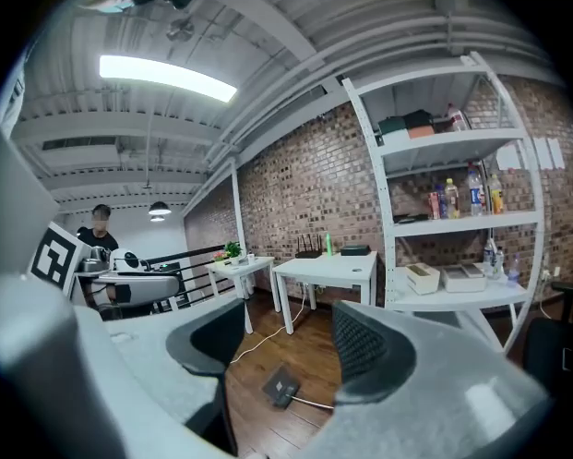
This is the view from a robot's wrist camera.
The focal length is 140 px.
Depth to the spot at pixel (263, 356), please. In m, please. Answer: Close to 0.99 m.
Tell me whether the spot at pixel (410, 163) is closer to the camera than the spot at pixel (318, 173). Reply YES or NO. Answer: YES.
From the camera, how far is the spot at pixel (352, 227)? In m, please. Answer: About 1.31 m.
